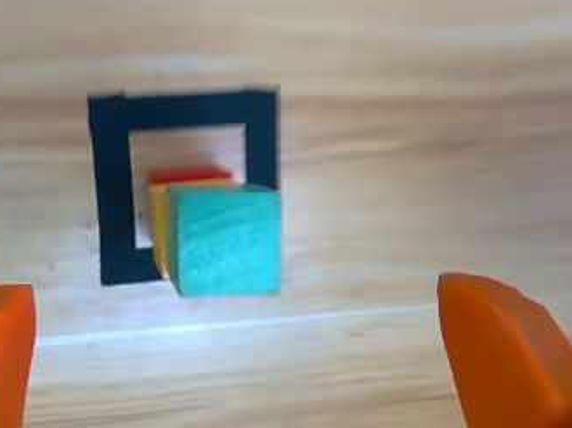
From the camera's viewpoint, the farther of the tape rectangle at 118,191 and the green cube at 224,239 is the tape rectangle.
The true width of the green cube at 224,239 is 4.2 cm.
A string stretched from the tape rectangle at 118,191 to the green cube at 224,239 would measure 12.5 cm.
